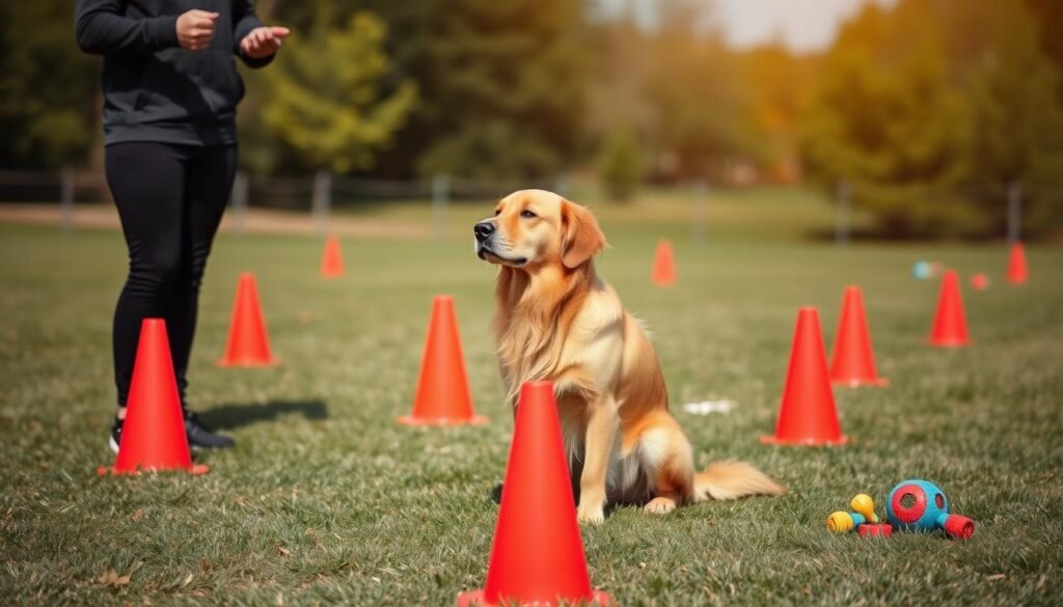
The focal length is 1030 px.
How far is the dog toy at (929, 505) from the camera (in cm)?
376.2
